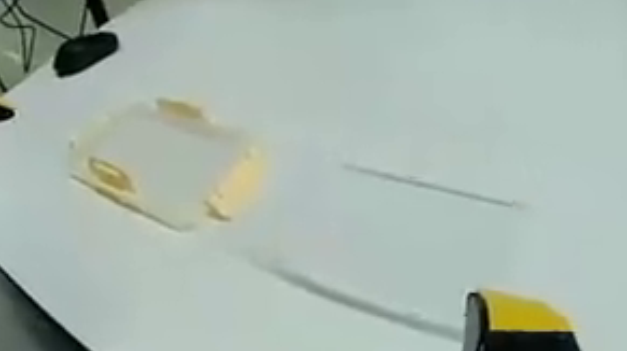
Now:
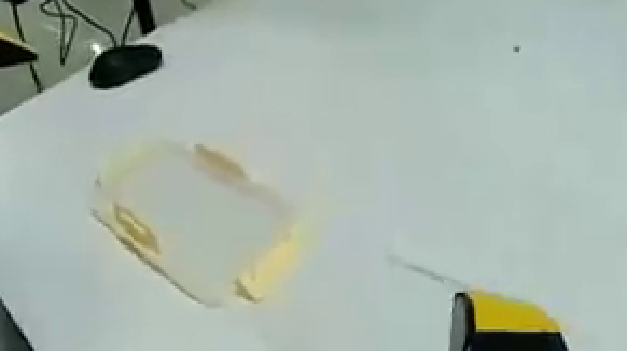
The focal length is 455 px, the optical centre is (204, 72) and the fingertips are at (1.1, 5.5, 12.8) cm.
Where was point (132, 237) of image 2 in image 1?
[107, 184]
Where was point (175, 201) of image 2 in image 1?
[145, 150]
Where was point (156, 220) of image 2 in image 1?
[128, 165]
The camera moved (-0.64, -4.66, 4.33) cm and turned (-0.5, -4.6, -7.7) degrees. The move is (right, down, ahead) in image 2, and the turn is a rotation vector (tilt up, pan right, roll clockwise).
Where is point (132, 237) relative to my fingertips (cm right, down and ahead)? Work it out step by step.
In image 1: (107, 184)
Lens distortion: too large to triangulate
Estimated depth ≈ 33.6 cm
Right of the camera ≈ -5.6 cm
Down from the camera ≈ 12.9 cm
Offset = (right, down, depth) - fingertips = (-5.6, 12.9, 33.6) - (1.1, 5.5, 12.8) = (-6.7, 7.4, 20.8) cm
Between the fingers? no
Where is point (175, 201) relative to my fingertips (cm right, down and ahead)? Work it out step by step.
In image 1: (145, 150)
Lens distortion: small
Without the rotation = (145, 150) rotated by (0.5, 4.6, 7.7) degrees = (172, 139)
Shift in y = 139 - 201 = -62 px
Pixels from centre = 139 - 72 = 67 px
Depth = (focal length × move down - pixels from centre × move ahead) / shift = (455 × (-4.66) - 67 × 4.33) / (-62) = (-2120.3 - 290.11) / (-62) = -2410.41 / (-62) = 38.9 cm
Right of the camera ≈ -2.6 cm
Down from the camera ≈ 11.3 cm
Offset = (right, down, depth) - fingertips = (-2.6, 11.3, 38.9) - (1.1, 5.5, 12.8) = (-3.7, 5.8, 26.1) cm
Between the fingers? no
